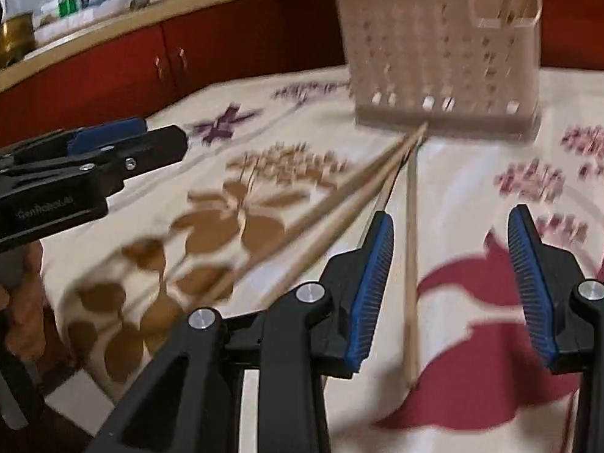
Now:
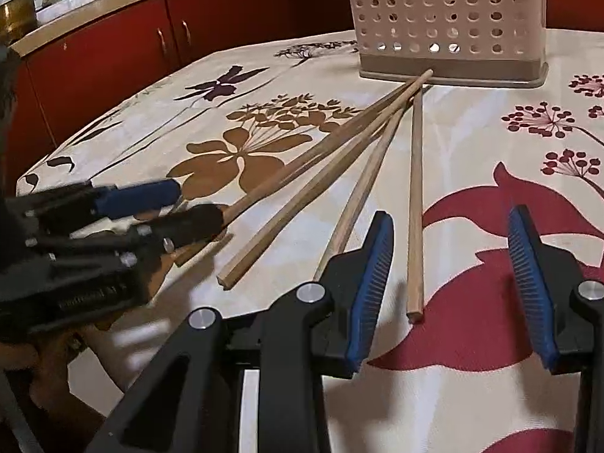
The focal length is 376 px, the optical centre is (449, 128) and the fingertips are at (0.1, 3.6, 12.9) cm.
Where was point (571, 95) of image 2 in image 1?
[563, 152]
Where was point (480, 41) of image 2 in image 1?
[474, 96]
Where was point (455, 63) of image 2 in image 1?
[450, 119]
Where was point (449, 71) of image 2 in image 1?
[443, 124]
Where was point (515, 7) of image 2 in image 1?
[509, 65]
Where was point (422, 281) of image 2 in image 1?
[417, 352]
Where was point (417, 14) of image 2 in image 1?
[412, 69]
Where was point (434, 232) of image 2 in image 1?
[428, 303]
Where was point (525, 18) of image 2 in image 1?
[518, 76]
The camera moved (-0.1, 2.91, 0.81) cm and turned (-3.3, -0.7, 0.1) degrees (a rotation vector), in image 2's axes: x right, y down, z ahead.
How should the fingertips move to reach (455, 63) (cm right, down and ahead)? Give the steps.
Same point in image 1: (450, 119)
Lens distortion: small
Without the rotation = (450, 119) rotated by (3.3, 0.7, -0.1) degrees = (455, 97)
Parallax in y = 97 - 63 = 34 px
Pixels from centre = 97 - 128 = -31 px
Depth = (focal length × move down - pixels from centre × move ahead) / parallax = (376 × 2.91 - (-31) × 0.81) / 34 = (1094.16 - (-25.11)) / 34 = 1119.27 / 34 = 32.9 cm
Right of the camera = (x - centre x) × depth / focal length = (455 - 449) × 32.9 / 376 = 0.5 cm
Down from the camera = (y - centre y) × depth / focal length = (63 - 128) × 32.9 / 376 = -5.7 cm
From the fingertips = (right, down, depth) - fingertips = (0.5, -5.7, 32.9) - (0.1, 3.6, 12.9) = (0.4, -9.3, 20.0) cm
Between the fingers? no
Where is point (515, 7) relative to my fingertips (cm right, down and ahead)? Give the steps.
Same point in image 1: (509, 65)
Lens distortion: too large to triangulate
Estimated depth ≈ 28.8 cm
Right of the camera ≈ 5.3 cm
Down from the camera ≈ -9.7 cm
From the fingertips = (right, down, depth) - fingertips = (5.3, -9.7, 28.8) - (0.1, 3.6, 12.9) = (5.2, -13.3, 15.9) cm
Between the fingers? no
